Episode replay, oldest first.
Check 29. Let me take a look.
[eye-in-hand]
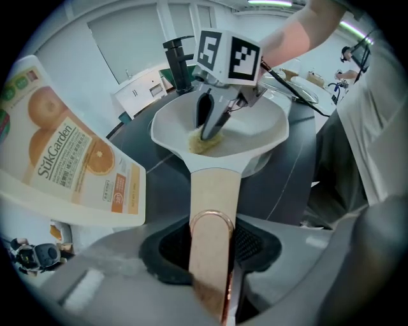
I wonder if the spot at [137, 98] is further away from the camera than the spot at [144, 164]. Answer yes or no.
Yes.
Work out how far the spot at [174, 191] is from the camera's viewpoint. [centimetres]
14.0
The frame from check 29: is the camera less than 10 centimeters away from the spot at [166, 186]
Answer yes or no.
No.
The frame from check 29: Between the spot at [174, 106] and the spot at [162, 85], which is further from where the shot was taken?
spot at [162, 85]
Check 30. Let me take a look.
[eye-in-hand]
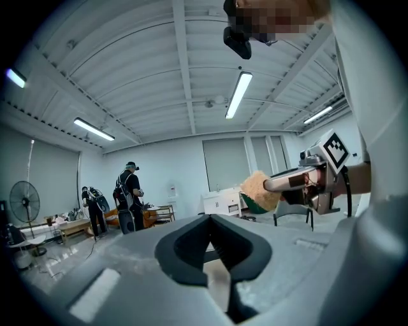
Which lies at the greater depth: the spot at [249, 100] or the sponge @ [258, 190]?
spot at [249, 100]
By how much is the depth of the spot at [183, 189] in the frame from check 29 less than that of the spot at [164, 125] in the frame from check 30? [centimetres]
236.8
